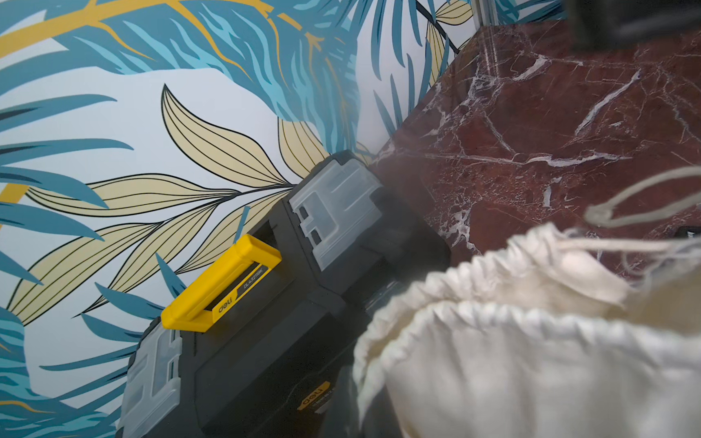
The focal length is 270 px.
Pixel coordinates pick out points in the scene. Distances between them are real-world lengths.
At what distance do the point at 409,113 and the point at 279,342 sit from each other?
567 mm

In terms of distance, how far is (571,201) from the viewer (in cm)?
35.2

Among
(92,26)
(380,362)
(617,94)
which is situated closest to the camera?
(380,362)

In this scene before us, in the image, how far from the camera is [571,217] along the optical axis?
343 mm

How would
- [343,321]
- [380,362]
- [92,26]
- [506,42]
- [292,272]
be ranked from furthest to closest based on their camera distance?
[506,42], [92,26], [292,272], [343,321], [380,362]

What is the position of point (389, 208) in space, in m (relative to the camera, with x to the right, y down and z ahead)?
(0.039, -0.009, 0.269)

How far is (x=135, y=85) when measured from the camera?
1.224 feet

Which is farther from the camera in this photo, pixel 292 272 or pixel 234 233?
pixel 234 233

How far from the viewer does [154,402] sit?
0.301 metres

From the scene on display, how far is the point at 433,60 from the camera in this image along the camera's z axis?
0.648m

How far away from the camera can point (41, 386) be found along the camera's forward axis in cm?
42.2

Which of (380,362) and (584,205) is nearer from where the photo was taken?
(380,362)

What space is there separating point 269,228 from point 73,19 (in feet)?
1.022

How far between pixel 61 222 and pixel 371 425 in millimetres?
498

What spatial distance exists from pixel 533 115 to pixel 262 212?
0.506 m

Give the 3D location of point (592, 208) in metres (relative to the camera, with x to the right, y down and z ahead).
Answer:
(0.305, -0.012, 0.336)

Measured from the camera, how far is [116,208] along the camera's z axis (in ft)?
1.325

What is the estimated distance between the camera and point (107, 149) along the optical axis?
0.378 m

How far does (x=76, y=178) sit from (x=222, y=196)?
177mm

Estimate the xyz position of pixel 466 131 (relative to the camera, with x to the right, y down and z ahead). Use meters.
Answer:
(0.219, -0.155, 0.513)

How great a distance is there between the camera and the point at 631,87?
388mm

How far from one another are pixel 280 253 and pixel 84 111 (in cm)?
30.2

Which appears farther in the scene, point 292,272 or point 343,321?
point 292,272
